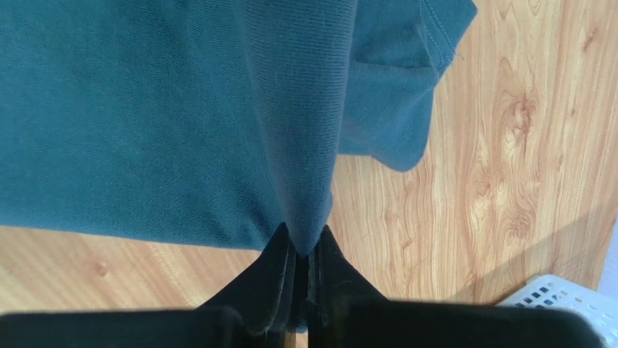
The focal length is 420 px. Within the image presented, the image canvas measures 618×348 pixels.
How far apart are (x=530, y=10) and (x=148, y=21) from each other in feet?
0.747

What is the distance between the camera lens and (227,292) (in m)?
0.087

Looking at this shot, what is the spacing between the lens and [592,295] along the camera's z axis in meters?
0.399

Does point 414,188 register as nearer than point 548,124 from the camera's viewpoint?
Yes

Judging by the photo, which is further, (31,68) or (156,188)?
(156,188)

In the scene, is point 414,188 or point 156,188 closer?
point 156,188

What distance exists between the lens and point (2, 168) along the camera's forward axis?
16.9 cm

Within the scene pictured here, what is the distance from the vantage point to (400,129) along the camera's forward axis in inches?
9.85

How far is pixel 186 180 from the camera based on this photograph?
20.2 centimetres

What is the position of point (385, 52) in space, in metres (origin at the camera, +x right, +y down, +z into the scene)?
(0.040, -0.063, 0.222)

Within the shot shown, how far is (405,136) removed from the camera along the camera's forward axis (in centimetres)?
25.6

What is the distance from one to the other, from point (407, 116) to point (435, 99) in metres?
0.032

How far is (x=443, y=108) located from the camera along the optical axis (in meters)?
0.273

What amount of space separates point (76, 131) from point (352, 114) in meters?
0.132

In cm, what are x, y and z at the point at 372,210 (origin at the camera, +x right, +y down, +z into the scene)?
(4.3, 2.5, 28.8)

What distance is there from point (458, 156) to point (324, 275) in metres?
0.232

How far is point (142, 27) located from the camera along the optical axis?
0.557 feet

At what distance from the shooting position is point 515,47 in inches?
10.82

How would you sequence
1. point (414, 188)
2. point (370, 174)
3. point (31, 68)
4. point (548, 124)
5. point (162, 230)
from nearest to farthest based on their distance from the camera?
point (31, 68) → point (162, 230) → point (370, 174) → point (414, 188) → point (548, 124)

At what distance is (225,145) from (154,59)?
4.9cm

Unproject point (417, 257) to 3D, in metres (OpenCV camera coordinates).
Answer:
(0.086, 0.066, 0.336)

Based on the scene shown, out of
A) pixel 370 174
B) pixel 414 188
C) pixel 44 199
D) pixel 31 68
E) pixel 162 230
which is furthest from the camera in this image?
pixel 414 188

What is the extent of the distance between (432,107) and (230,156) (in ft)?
0.430
